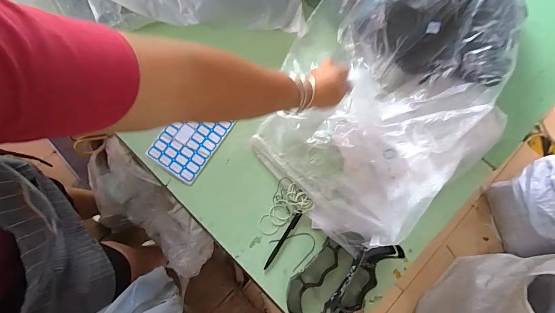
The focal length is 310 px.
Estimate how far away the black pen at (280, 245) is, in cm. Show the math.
Opposite edges: (299, 213), (264, 270)
Actual span across the view ~ 13.8 cm
Span in the image = sqrt((299 - 264)**2 + (270 - 213)**2) = 67 px
Distance = focal length * actual span / span in the image = 310 * 13.8 / 67 = 63.9 cm
